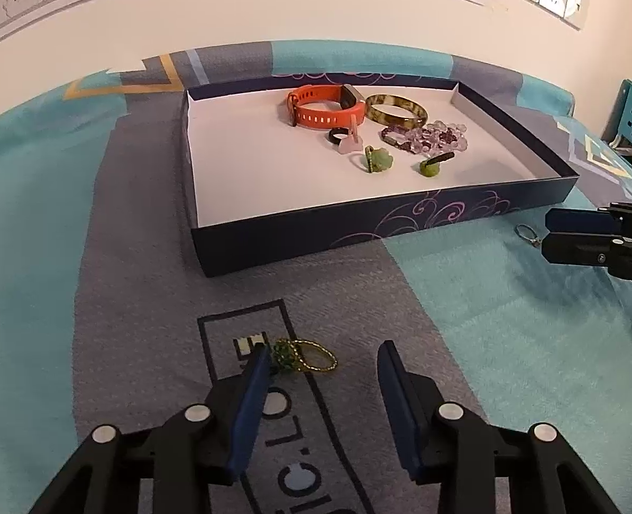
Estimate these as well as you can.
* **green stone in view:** yes
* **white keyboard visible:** no
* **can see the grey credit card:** no
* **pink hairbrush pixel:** not in the image
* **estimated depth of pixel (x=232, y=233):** 5.3 in
